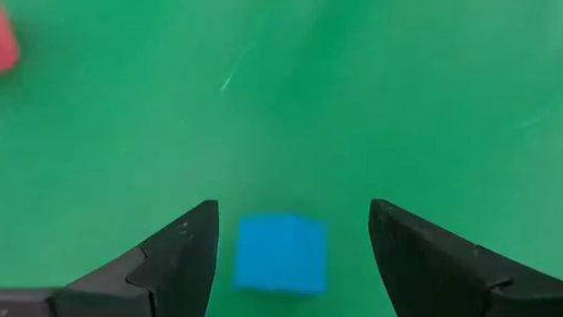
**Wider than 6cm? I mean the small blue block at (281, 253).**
No

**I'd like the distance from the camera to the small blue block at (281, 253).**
It's 13.6cm away.

